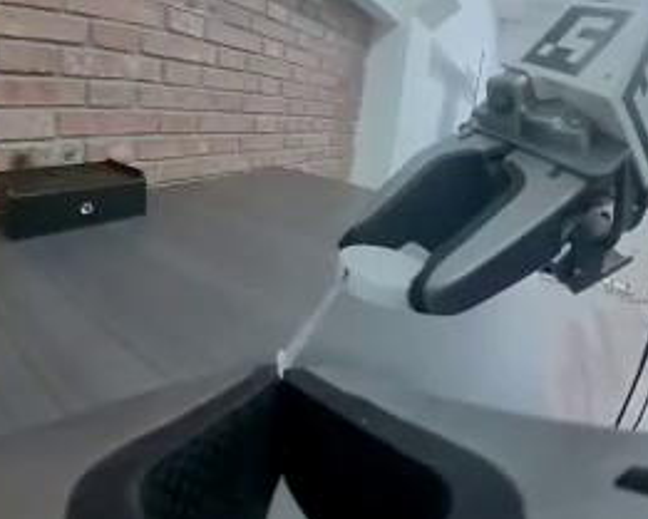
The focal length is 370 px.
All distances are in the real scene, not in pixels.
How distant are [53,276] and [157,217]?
0.261m

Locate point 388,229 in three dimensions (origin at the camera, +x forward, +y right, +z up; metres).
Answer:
(0.223, 0.039, 0.017)

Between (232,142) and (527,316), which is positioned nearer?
(527,316)

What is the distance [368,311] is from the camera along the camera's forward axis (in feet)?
1.540

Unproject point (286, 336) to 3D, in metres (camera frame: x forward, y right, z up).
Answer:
(0.397, -0.038, -0.082)

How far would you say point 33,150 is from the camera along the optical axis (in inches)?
20.90

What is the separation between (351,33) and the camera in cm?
141.3

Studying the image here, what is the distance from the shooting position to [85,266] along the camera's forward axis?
0.433 m

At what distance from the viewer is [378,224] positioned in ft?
0.717

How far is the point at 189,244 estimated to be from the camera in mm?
558

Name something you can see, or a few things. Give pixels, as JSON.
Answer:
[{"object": "tape", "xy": [311, 319]}]

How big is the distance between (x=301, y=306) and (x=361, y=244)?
253 mm

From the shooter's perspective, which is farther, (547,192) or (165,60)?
(165,60)

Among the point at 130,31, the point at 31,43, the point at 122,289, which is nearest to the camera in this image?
the point at 122,289

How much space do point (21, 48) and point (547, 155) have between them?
73.1 cm

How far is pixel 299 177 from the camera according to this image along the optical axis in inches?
44.49

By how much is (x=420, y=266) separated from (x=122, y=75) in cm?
73.7

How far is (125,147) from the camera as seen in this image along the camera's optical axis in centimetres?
70.5
